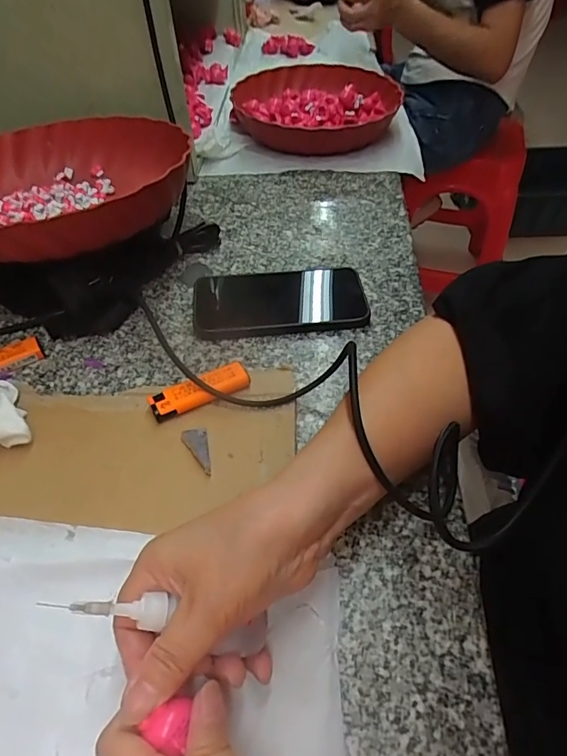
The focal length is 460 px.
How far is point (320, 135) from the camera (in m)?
0.697
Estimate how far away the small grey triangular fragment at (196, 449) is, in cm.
33.6
